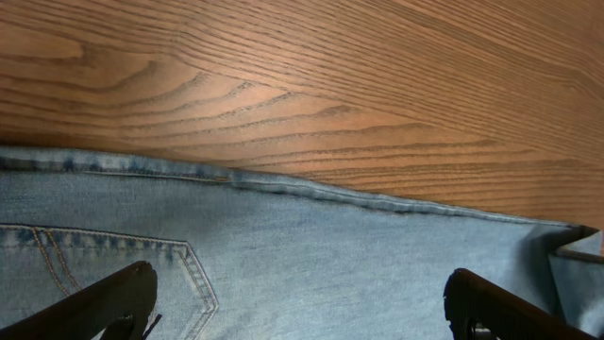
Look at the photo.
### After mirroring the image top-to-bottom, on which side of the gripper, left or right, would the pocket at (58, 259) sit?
Left.

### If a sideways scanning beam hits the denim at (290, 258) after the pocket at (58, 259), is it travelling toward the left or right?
Right.

